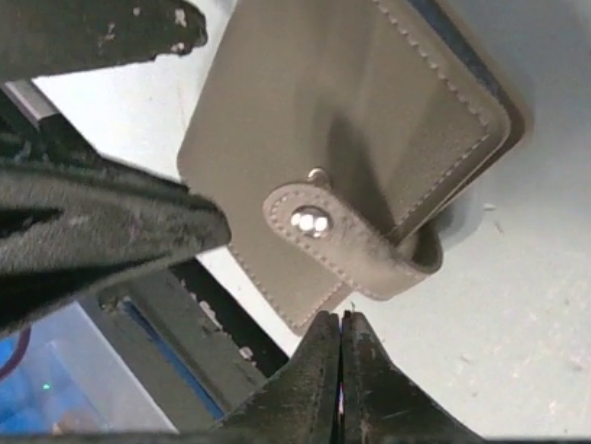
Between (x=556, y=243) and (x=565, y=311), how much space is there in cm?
1.7

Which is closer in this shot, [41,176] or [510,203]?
[41,176]

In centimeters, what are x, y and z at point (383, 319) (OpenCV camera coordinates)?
(2.7, 3.0, 18.9)

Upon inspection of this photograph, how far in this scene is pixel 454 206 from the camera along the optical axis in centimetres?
15.2

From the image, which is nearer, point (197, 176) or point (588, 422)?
point (588, 422)

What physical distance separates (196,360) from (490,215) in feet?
0.65

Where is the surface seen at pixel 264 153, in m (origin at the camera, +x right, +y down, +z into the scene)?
(-0.008, -0.019, 0.174)

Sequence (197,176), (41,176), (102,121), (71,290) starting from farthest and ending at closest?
1. (102,121)
2. (197,176)
3. (71,290)
4. (41,176)

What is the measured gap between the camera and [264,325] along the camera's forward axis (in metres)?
0.25

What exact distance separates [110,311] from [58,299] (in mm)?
227

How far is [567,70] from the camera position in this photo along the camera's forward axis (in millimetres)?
119

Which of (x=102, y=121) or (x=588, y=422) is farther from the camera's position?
(x=102, y=121)

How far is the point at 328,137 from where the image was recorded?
153 mm

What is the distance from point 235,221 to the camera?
0.19 meters

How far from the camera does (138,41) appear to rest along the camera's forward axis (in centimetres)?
18.6

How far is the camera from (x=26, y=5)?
0.17 meters

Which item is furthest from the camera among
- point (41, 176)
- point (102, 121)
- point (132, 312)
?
point (132, 312)

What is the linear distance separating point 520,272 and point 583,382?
0.03 metres

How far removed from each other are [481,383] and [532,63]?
88mm

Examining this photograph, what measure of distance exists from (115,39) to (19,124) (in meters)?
0.19

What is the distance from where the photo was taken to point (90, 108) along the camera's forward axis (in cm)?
29.2

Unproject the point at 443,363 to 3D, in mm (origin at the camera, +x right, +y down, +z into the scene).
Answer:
(43, 41, 176)

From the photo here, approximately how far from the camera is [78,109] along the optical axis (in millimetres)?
301
